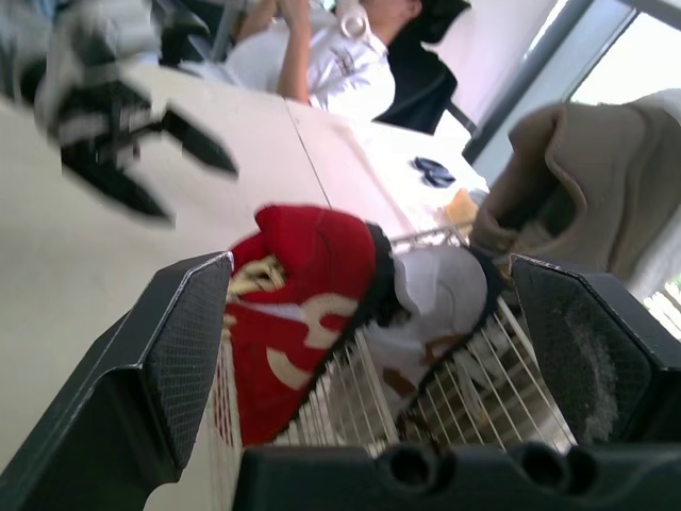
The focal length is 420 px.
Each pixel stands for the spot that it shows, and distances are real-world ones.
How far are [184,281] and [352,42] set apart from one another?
1.12 metres

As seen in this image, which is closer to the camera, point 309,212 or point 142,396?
point 142,396

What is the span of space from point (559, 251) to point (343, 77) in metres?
0.89

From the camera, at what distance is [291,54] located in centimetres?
101.4

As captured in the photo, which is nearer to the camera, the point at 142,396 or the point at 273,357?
the point at 142,396

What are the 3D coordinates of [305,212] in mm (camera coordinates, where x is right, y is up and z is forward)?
(-17, 22, 217)

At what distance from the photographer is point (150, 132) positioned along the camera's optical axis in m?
0.30

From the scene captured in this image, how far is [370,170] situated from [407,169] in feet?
0.29

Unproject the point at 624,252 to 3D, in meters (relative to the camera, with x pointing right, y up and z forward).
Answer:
(0.135, 0.001, 0.194)

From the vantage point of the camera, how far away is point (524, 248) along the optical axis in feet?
0.73

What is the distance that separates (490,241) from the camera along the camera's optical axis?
239mm

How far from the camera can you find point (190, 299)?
77mm

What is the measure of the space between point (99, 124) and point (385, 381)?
246 millimetres

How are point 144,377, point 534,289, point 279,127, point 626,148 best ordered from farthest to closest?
1. point 279,127
2. point 626,148
3. point 534,289
4. point 144,377

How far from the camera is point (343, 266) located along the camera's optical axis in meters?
0.22

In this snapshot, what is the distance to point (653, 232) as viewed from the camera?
7.49 inches

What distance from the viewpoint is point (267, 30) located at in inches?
46.37

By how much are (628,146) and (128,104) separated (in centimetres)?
29.2

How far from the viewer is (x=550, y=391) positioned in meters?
0.08

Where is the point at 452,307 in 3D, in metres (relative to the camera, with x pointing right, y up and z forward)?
(0.063, -0.028, 0.228)

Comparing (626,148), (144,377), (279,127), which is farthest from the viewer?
(279,127)

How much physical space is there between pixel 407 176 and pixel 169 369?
68.5 cm

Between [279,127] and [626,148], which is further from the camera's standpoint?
[279,127]
